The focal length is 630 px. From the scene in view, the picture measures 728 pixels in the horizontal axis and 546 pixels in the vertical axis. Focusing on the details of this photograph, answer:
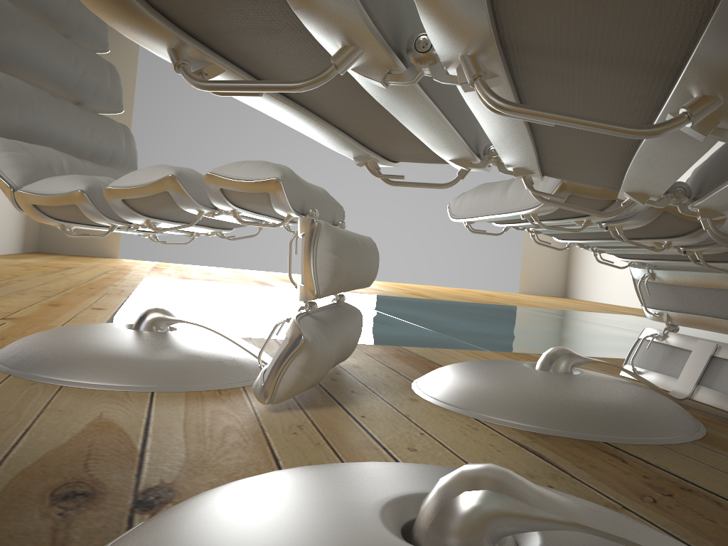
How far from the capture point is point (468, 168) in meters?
0.59

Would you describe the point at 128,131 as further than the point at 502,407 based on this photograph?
Yes

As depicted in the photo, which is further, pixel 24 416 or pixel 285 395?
pixel 285 395

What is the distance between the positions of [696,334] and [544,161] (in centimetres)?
351

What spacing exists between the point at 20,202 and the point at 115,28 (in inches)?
32.7

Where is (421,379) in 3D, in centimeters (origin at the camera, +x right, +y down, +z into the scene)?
(12, 25, 128)

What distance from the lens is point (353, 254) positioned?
1.04 metres

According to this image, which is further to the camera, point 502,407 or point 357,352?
point 357,352

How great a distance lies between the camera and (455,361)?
166 centimetres

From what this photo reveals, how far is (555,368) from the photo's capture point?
1.22 metres

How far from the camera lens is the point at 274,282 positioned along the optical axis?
469cm

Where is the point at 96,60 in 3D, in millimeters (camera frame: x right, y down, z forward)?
(-607, -440, 1430)

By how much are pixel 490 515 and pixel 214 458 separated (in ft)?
1.36

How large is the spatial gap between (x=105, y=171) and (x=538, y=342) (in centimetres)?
164

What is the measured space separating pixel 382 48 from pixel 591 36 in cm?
10

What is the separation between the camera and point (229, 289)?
137 inches

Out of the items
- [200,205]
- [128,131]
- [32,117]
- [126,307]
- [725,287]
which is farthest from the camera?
[126,307]

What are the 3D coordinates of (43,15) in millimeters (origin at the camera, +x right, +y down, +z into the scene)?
(-691, -514, 1356)

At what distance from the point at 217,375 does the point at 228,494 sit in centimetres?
61

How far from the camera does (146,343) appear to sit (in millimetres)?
1141

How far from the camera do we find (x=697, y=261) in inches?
48.6

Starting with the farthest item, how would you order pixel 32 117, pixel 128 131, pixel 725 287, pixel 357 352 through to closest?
pixel 357 352 > pixel 128 131 > pixel 725 287 > pixel 32 117

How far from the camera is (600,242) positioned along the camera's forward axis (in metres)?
1.29
